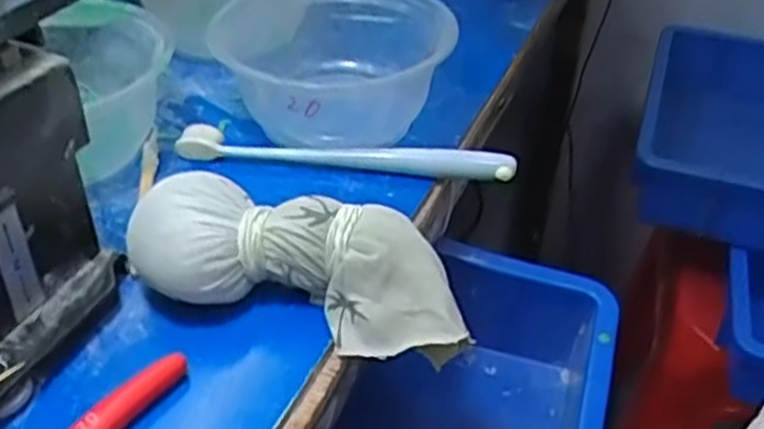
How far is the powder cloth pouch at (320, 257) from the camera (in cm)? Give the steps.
Opposite edges: (126, 237), (456, 300)
Real span across the line of sight ~ 14.5 cm
Apparent span = sqrt((456 - 126)**2 + (300 - 237)**2) = 336 px
Focal length ~ 790 px
Depth = focal length * real span / apparent span = 790 * 14.5 / 336 = 34.1 cm
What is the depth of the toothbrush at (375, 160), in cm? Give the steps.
Opposite edges: (177, 141), (517, 164)
Real span across the line of sight ~ 18.7 cm
Apparent span = sqrt((517 - 177)**2 + (164 - 141)**2) = 341 px
Depth = focal length * real span / apparent span = 790 * 18.7 / 341 = 43.3 cm
